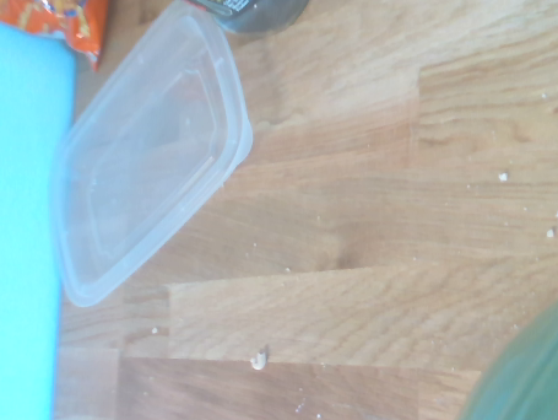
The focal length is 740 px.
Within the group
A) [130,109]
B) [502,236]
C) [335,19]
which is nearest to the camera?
[502,236]

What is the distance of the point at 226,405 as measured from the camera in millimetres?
428

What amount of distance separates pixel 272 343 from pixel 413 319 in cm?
9.3

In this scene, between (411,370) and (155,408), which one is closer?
(411,370)

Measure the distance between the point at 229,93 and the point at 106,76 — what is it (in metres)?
0.186

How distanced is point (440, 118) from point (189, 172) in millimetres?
187

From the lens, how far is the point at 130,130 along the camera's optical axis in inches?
21.39

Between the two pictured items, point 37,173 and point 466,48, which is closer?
point 466,48

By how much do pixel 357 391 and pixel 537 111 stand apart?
15.4 centimetres

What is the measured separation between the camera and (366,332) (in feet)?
1.198

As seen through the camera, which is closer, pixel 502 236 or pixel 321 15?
pixel 502 236

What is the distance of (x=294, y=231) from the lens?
1.341ft

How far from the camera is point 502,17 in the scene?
1.109 feet

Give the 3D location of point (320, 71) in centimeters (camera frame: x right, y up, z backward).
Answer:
(2.3, 7.5, -41.2)

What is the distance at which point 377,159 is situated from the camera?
0.376m

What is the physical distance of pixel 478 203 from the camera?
0.332 metres

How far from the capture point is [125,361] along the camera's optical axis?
50.9 cm

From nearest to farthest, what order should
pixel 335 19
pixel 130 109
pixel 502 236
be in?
pixel 502 236
pixel 335 19
pixel 130 109

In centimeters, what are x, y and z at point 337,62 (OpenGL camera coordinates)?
(3.1, 7.9, -40.4)

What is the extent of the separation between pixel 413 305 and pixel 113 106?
313 mm

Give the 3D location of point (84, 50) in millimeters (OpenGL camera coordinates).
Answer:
(-155, 126, -593)

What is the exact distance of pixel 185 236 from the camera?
47.8 centimetres

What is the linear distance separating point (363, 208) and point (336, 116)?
55mm
